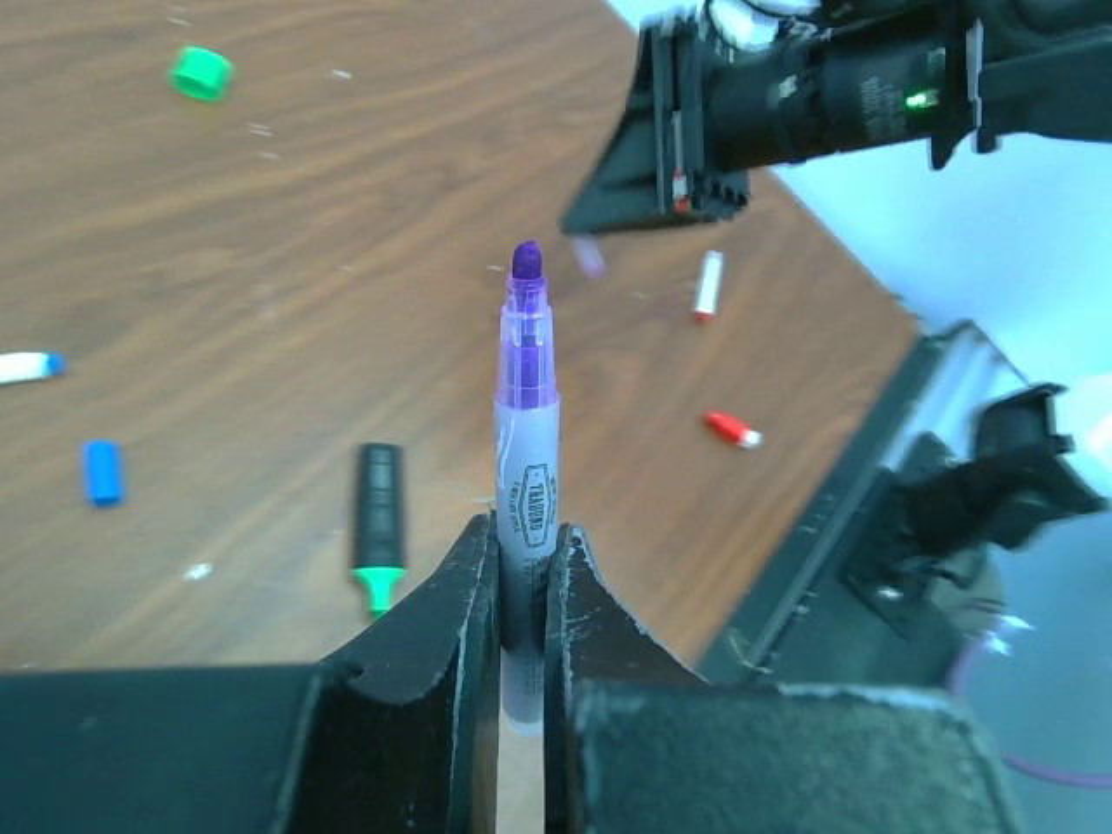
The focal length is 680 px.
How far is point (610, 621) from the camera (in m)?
0.09
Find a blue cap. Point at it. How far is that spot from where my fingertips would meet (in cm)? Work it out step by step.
Where the fingertips would meet: pixel (529, 534), depth ≈ 14.8 cm
Blue cap: pixel (103, 471), depth ≈ 32.1 cm
Ahead = object depth - fingertip depth = 32.1 - 14.8 = 17.3 cm
Right of the fingertips ≈ -21.4 cm
Down from the fingertips ≈ -0.1 cm
Straight-line distance = √(ahead² + right² + down²) = √(17.3² + (-21.4)² + (-0.1)²) = 27.5 cm
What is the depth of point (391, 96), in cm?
52.2
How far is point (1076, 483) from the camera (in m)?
0.41
